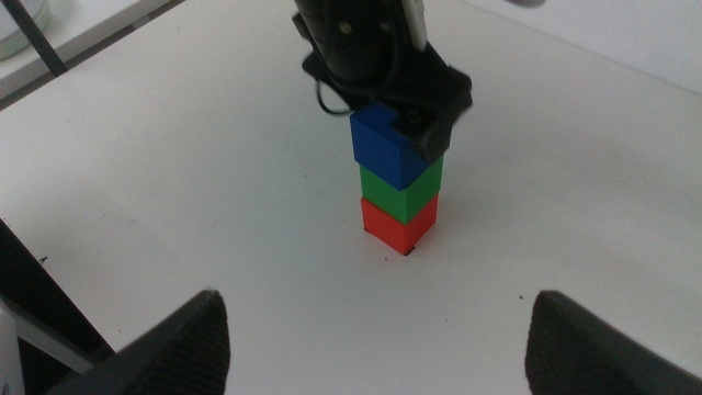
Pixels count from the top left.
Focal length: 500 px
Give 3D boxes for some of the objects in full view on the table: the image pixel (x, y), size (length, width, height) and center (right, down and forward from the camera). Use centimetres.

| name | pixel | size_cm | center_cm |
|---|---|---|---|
| red cube | [403, 238] | [6.9, 3.7, 4.8] | [4.7, 2.9, 45.7] |

